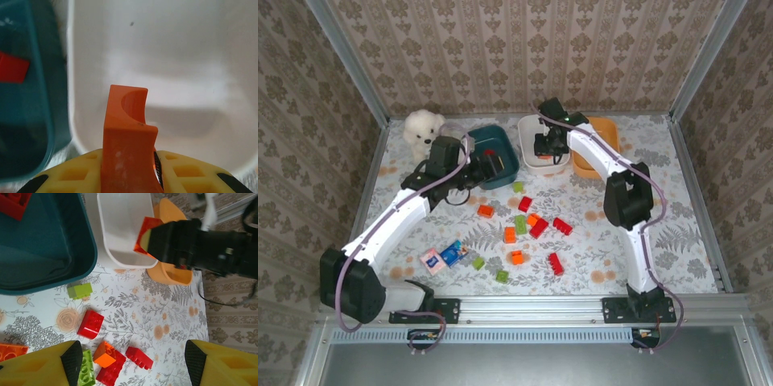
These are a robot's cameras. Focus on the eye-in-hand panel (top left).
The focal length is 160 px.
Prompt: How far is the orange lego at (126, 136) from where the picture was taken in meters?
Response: 0.056m

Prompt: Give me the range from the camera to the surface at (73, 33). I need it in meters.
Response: 0.143m

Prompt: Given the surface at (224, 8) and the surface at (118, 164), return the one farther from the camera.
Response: the surface at (224, 8)

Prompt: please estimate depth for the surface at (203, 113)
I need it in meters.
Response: 0.180m

